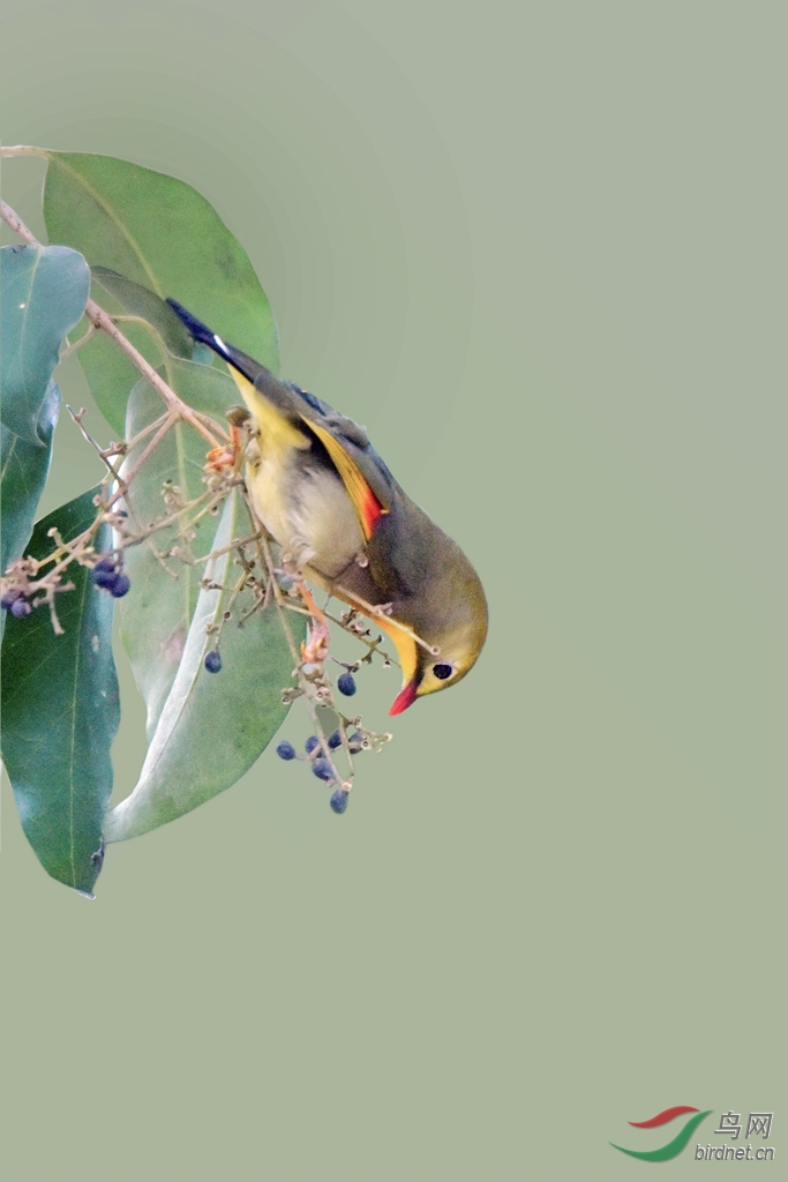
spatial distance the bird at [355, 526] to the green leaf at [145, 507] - 0.080 m
